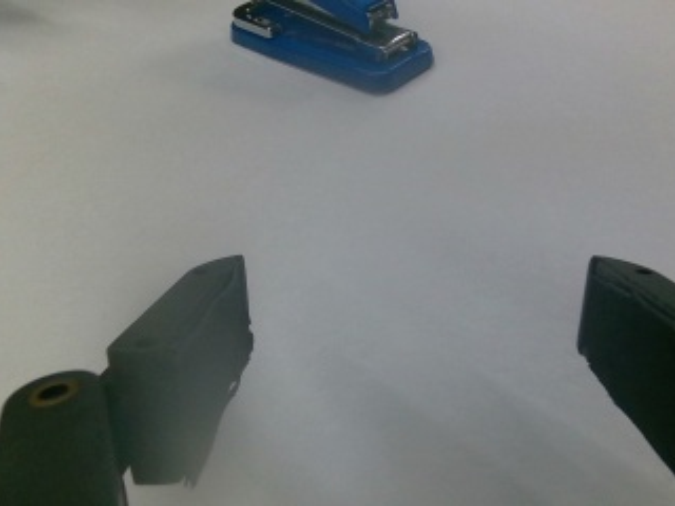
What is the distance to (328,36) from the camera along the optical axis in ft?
0.834

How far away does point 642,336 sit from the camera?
2.84 inches

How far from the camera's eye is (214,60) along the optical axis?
28.6cm

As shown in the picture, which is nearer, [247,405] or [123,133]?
[247,405]

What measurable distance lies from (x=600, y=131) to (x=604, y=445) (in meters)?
0.145

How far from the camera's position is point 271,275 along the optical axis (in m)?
0.166

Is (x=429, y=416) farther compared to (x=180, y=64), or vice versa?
(x=180, y=64)

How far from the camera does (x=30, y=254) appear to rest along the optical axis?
0.188m

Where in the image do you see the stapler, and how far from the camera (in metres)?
(332, 36), 0.253 metres

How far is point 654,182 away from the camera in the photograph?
6.84 inches

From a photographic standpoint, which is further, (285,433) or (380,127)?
(380,127)

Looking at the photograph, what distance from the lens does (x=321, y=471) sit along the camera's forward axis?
4.69 inches

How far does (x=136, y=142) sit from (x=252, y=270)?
0.112m

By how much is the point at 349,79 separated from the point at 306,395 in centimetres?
17.3

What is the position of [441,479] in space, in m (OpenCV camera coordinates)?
(0.026, 0.057, 0.114)

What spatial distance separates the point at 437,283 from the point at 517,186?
6.1cm

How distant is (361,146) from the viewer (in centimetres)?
21.1

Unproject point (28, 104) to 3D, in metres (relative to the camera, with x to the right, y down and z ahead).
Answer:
(-0.174, -0.084, 0.271)
